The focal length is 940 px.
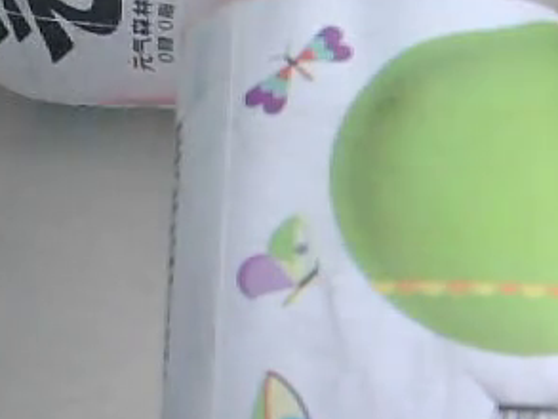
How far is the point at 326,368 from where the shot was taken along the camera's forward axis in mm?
93

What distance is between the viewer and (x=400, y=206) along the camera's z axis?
3.84 inches

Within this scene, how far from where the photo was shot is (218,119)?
111 mm

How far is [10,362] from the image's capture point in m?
0.32

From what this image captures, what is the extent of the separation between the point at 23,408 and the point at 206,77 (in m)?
0.22

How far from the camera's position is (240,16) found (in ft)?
0.38

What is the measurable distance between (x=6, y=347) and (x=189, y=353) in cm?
23.4

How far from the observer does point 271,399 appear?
0.09 meters

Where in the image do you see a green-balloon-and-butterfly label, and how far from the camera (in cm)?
(421,212), 9.7 cm

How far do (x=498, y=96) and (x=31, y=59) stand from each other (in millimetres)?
235

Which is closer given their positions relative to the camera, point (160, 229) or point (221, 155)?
point (221, 155)

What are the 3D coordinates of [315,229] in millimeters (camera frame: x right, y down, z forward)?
(4, 2, 99)

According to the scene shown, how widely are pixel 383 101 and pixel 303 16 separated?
0.01m

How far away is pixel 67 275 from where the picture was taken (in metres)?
0.33

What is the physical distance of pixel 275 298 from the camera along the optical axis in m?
0.10

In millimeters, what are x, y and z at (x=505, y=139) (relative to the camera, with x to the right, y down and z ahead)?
(25, -8, 102)

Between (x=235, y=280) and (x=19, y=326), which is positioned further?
(x=19, y=326)

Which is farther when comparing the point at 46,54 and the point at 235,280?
the point at 46,54
